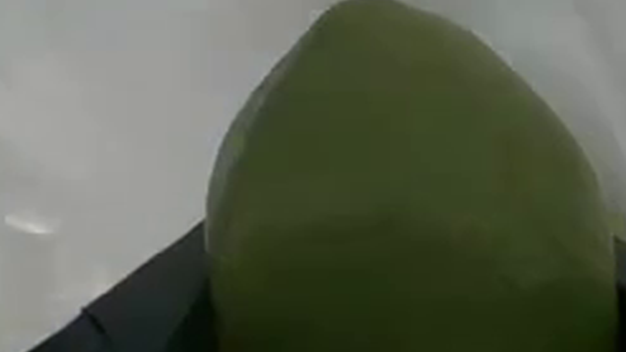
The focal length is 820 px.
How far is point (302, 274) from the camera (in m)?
0.075
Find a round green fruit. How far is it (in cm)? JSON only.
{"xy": [404, 254], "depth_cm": 7.4}
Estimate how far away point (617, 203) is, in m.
0.239
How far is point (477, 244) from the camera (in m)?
0.075
